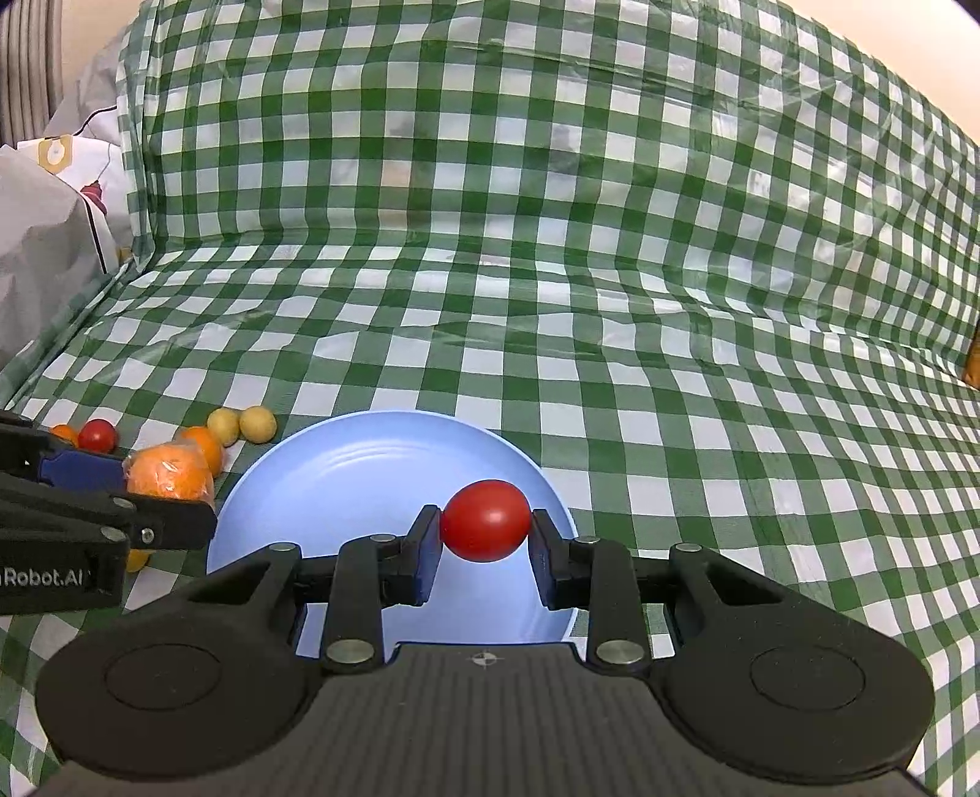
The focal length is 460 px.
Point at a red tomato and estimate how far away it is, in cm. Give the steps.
Location: (484, 524)
Edges: (486, 480), (486, 561)
Span in pixels = 561 − 480 = 81 px
Actual span ≈ 2.5 cm
Depth = focal length × actual span ÷ span in pixels = 460 × 2.5 ÷ 81 = 14.2 cm
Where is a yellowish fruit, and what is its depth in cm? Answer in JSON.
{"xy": [256, 424], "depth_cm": 29.0}
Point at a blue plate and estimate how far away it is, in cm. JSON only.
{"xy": [355, 474], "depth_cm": 27.6}
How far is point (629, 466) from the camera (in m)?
0.31
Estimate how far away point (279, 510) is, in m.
0.25
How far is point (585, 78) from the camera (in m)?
0.40
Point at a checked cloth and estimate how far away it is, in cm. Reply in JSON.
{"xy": [675, 247], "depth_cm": 49.3}
